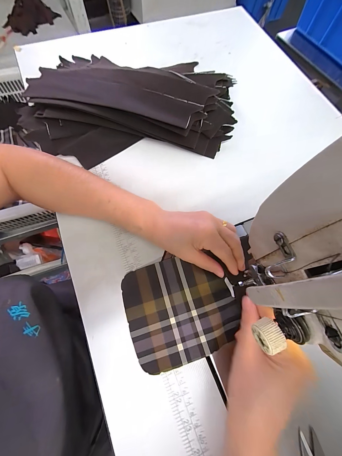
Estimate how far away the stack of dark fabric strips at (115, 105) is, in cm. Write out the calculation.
Edge pixels: (20, 112), (233, 112)
True size ≈ 34.2 cm
Size in the image = 233 - 20 = 213 px
Focal length ≈ 200 px
Depth = focal length · true size / size in the image = 200 · 34.2 / 213 = 32.1 cm
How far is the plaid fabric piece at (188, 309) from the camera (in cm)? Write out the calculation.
Edge pixels: (131, 339), (240, 303)
True size ≈ 13.9 cm
Size in the image = √((240 - 131)² + (339 - 303)²) = 115 px
Depth = focal length · true size / size in the image = 200 · 13.9 / 115 = 24.2 cm
